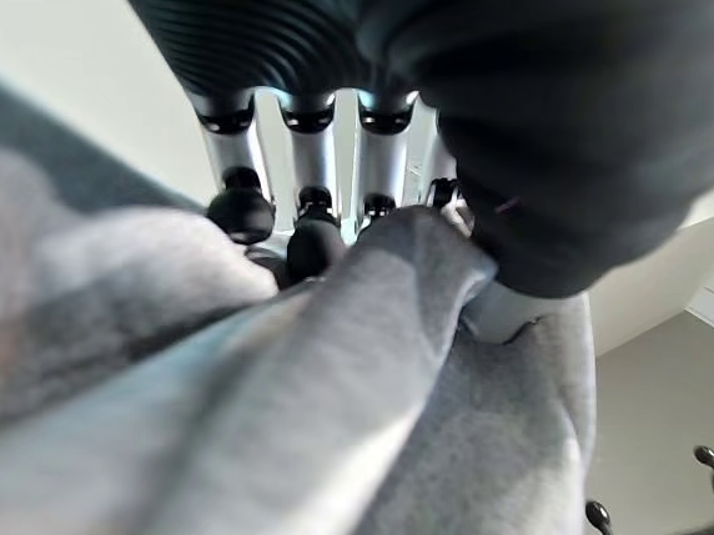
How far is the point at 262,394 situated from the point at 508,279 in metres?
0.055

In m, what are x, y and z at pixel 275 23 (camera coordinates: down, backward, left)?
(-0.045, -0.076, 0.015)

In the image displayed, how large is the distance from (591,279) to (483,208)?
0.027 meters

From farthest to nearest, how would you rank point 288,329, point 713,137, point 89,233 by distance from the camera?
point 89,233, point 288,329, point 713,137

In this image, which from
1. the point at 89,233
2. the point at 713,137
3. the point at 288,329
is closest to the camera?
the point at 713,137

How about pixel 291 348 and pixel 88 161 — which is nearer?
pixel 291 348

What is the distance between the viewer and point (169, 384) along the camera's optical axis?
0.224 feet

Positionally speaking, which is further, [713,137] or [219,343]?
[219,343]

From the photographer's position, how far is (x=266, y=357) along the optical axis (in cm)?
7.0

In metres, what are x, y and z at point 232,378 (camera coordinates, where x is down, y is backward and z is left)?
(0.019, -0.068, 0.022)

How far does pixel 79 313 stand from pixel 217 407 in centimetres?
4.5

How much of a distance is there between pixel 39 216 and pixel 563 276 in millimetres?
114

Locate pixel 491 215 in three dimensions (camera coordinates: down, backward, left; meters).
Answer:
(-0.010, -0.074, -0.026)

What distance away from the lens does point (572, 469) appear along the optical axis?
0.071 m

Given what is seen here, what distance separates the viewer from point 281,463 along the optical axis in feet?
0.197

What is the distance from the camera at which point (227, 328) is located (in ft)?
0.257

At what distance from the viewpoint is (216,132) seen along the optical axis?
0.412ft

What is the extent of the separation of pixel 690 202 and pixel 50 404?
0.117 m

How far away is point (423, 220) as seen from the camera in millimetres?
91

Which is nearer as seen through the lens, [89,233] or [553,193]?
[553,193]

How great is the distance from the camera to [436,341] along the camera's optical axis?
0.076 meters

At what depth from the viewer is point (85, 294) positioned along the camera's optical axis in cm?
8.9

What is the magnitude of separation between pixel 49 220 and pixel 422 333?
0.288ft
